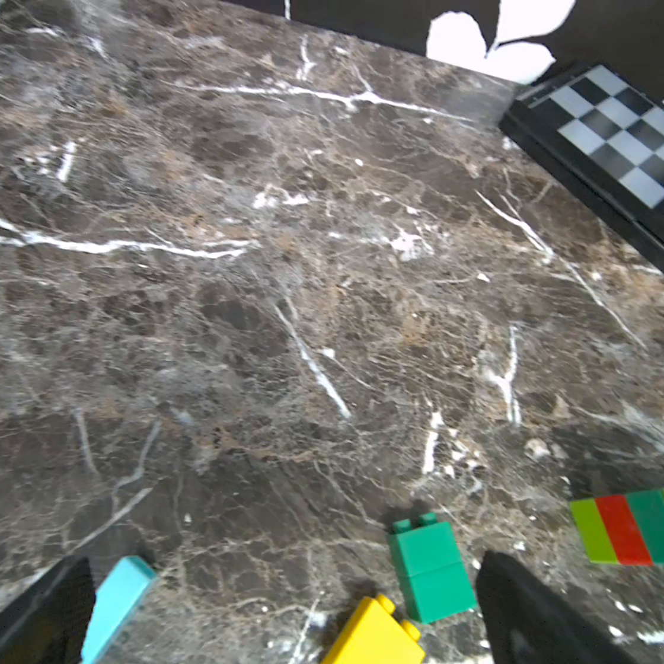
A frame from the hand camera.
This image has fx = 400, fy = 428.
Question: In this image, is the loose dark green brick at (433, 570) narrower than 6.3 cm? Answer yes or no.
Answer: yes

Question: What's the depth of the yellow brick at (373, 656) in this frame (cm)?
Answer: About 18.5 cm from the camera.

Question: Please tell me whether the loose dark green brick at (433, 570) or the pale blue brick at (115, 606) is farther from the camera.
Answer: Farther: the loose dark green brick

